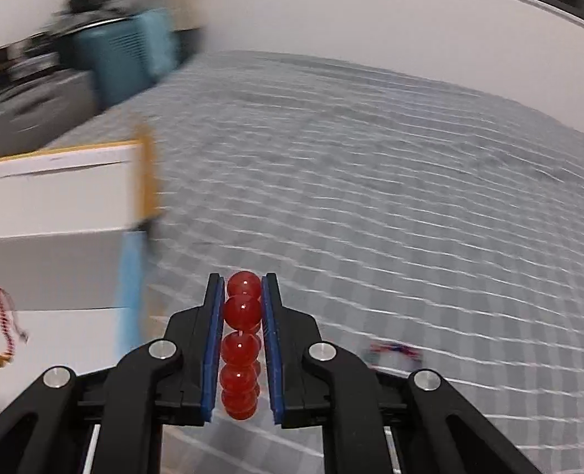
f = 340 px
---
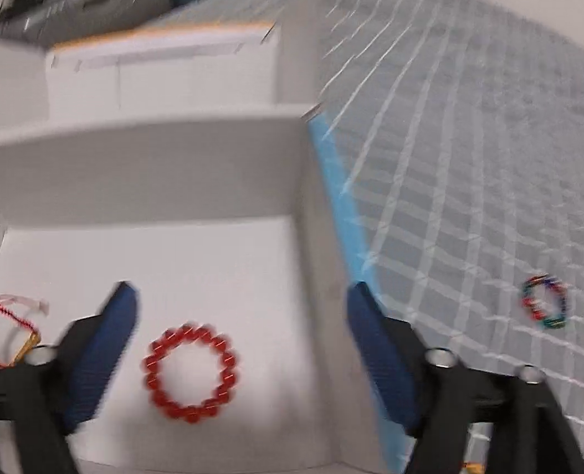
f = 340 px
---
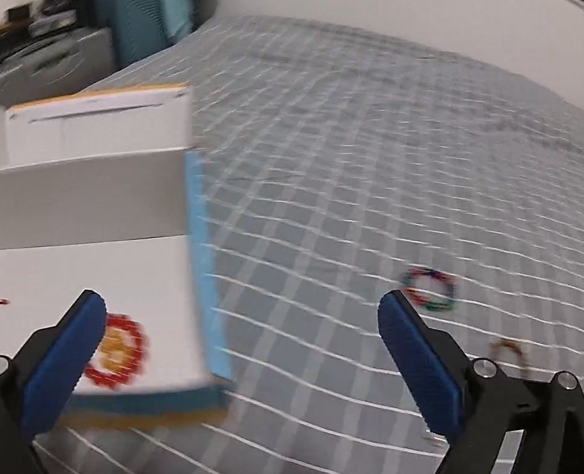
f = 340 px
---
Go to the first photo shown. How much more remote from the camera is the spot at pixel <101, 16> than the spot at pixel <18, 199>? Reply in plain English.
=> Roughly 14.0 inches farther from the camera.
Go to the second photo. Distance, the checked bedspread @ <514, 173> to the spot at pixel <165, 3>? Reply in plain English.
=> About 34.9 inches apart.
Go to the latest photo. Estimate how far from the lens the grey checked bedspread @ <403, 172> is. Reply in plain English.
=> The grey checked bedspread @ <403, 172> sits about 21.9 inches away.
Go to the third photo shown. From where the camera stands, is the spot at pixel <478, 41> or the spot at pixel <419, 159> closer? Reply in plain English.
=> the spot at pixel <419, 159>
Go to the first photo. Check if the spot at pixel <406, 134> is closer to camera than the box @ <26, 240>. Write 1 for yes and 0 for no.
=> 0
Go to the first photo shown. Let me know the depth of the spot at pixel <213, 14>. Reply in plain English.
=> 41.7 inches from the camera.
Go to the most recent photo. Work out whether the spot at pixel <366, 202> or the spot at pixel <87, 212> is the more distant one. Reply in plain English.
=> the spot at pixel <366, 202>
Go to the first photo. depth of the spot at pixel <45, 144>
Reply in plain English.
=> Roughly 28.0 inches from the viewpoint.
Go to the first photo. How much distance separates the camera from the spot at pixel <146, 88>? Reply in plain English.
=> Maybe 39.4 inches.
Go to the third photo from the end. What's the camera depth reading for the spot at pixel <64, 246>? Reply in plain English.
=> It's 11.2 inches away.
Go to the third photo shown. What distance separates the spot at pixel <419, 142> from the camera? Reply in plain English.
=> Around 25.6 inches.
